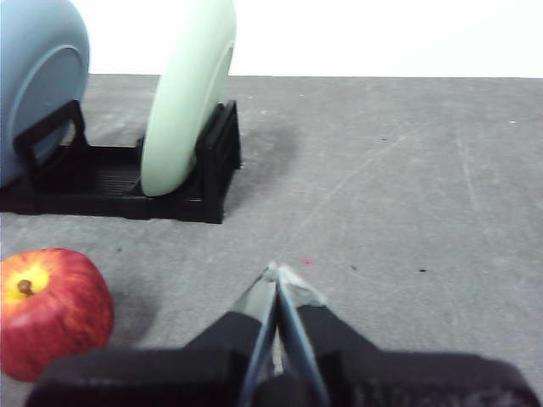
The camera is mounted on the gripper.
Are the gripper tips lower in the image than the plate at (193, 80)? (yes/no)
yes
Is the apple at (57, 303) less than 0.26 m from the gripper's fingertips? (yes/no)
yes
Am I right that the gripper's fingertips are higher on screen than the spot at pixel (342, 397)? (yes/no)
yes
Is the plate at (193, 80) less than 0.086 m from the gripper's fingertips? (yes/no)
no
